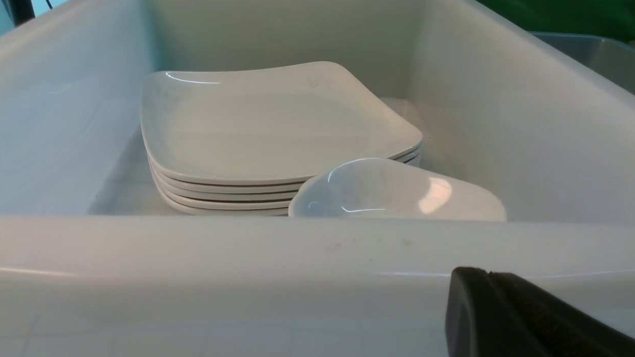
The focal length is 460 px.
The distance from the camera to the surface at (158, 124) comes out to 41.0 centimeters.
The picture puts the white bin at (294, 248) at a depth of 13.6 centimeters.
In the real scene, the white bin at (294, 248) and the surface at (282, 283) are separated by 1.2 centimeters, point to point.
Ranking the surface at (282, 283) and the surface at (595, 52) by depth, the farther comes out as the surface at (595, 52).
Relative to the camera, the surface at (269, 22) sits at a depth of 56.9 centimeters.
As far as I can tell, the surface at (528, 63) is 35.0 centimeters from the camera.
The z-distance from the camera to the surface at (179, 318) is 13.0 centimeters.
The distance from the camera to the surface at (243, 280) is 12.7 centimeters.
